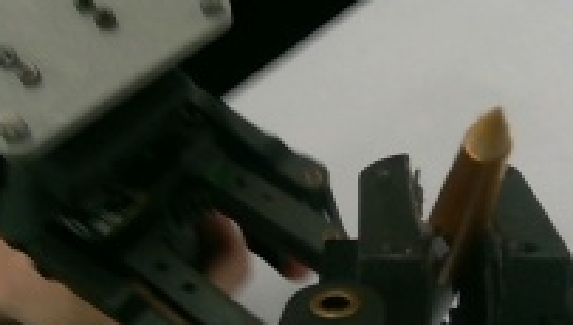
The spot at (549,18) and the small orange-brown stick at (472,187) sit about 33 centimetres from each other.
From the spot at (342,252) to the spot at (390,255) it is 2 centimetres.
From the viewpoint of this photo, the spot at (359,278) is 8 centimetres away.
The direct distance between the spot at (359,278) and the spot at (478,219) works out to 2 centimetres.
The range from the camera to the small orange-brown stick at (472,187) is 8 centimetres.
